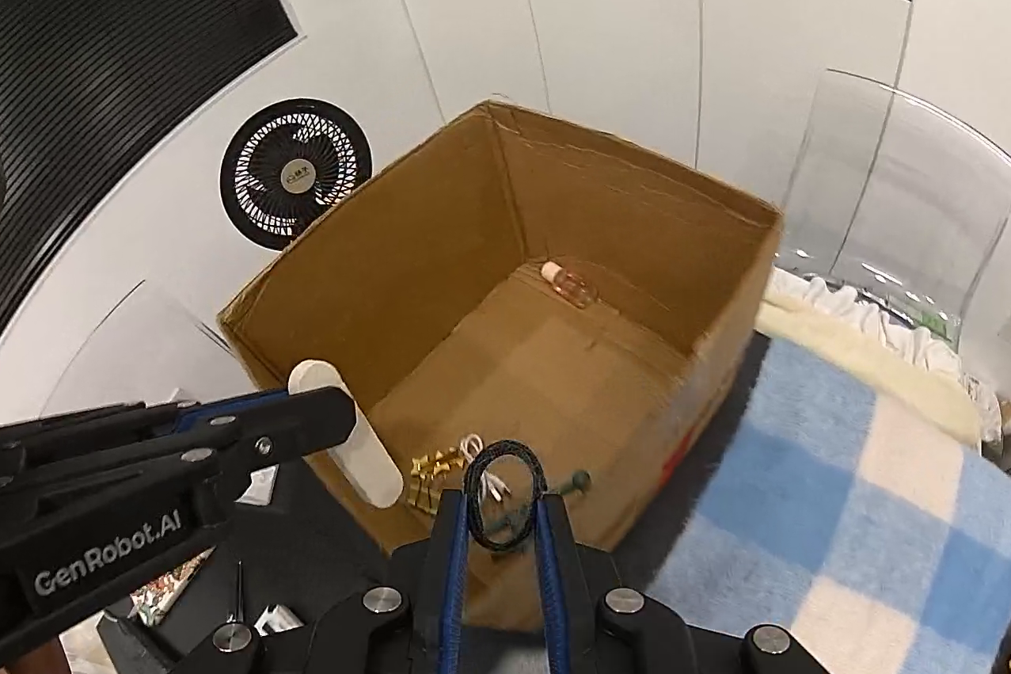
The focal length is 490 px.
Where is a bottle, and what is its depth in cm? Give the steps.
Position in the image: (565, 283)
Edge pixels: (542, 265), (592, 303)
Size in the image = √((592 − 542)² + (303 − 265)²) = 63 px
Physical size ≈ 6.4 cm
Depth = focal length × physical size / size in the image = 490 × 6.4 / 63 = 49.8 cm
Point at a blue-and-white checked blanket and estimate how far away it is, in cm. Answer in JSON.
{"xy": [842, 523], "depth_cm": 32.9}
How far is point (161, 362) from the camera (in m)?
0.668
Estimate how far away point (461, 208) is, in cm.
42.1
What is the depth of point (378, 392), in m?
0.473
